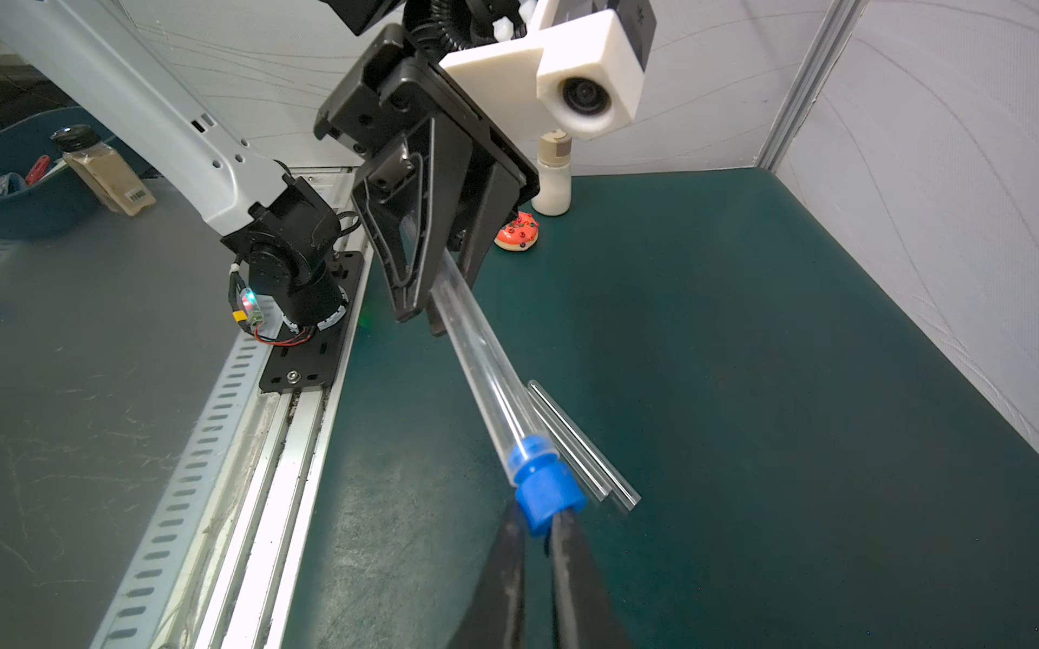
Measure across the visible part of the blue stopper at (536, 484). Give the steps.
Physical span ~ 1.5 cm
Opposite edges: (516, 497), (568, 466)
Apparent span = sqrt((568 - 516)**2 + (497 - 466)**2) = 61 px
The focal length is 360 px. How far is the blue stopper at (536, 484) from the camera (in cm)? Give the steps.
Depth = focal length * physical span / apparent span = 360 * 1.5 / 61 = 8.9 cm
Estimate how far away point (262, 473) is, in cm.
33.4
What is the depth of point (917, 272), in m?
0.475
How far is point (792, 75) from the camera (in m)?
0.616
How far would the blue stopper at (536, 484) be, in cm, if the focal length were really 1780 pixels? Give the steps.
Depth = focal length * physical span / apparent span = 1780 * 1.5 / 61 = 43.8 cm
